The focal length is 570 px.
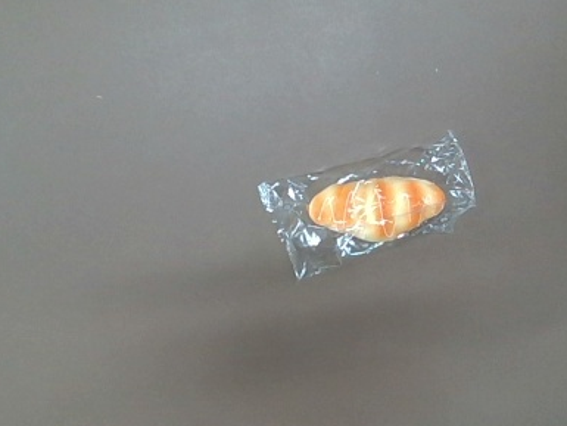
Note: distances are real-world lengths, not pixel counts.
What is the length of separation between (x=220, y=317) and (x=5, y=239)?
0.240m

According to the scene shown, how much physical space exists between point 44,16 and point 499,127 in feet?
1.518

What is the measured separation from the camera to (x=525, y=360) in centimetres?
59.0

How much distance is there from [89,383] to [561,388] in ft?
1.661

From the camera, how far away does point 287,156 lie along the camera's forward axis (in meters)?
0.580

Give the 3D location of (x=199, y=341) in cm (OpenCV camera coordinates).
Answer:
(-8.9, 13.6, 60.3)

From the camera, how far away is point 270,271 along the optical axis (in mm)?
592

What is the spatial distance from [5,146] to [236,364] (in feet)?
1.075

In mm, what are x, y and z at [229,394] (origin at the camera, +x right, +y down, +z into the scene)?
(-58, 195, 608)

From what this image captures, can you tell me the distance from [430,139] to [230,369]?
12.46 inches

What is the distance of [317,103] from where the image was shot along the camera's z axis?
57.1 cm

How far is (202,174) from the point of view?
585 millimetres

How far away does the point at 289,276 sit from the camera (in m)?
0.591

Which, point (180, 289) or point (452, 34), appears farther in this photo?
point (180, 289)

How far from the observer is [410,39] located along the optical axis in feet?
1.834

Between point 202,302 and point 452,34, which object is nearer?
point 452,34

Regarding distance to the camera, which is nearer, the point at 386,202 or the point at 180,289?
the point at 386,202

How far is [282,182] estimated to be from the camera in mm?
581

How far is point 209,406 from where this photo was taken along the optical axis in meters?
0.610

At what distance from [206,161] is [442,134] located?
23.8 centimetres

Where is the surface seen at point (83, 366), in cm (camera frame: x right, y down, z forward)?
(-21.6, 16.5, 61.3)
